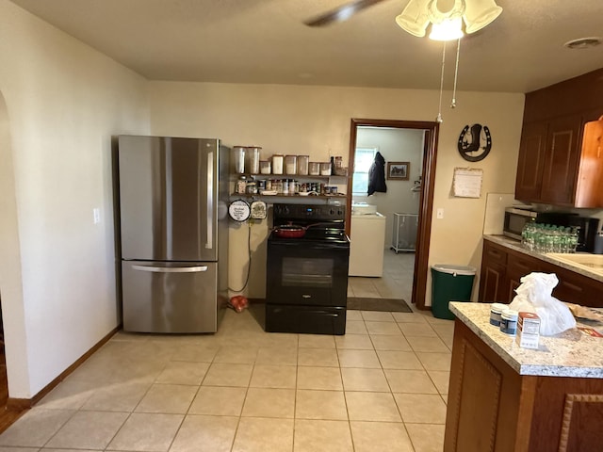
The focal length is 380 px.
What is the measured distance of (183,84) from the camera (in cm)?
372

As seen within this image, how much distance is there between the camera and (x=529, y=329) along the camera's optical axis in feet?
4.06

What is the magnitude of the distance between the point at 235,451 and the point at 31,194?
1.80 m

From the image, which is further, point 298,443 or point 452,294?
point 452,294

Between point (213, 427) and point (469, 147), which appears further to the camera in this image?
point (469, 147)

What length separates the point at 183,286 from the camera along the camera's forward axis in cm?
313

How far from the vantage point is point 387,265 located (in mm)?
5992

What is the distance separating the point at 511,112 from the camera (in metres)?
3.73

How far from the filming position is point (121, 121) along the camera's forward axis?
10.5 feet

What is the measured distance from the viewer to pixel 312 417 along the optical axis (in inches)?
86.9

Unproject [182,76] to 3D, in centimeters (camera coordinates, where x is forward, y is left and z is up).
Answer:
(353, 110, 138)

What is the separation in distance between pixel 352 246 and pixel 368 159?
7.57ft

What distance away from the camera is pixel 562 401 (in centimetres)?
118

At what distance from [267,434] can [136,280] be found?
5.66 feet

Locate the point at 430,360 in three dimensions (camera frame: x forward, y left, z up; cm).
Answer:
(295, -100, -104)

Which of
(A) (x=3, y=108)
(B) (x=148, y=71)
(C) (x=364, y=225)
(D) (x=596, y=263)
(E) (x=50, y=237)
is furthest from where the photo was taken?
(C) (x=364, y=225)

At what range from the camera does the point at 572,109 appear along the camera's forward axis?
10.0 feet

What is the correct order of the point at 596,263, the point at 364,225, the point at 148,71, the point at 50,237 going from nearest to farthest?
the point at 50,237 → the point at 596,263 → the point at 148,71 → the point at 364,225

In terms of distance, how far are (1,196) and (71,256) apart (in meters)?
0.63

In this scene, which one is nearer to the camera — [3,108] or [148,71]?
[3,108]

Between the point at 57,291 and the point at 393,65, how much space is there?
112 inches

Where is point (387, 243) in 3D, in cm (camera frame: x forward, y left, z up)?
(718, -162, -33)

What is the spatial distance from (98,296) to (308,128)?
7.83 feet
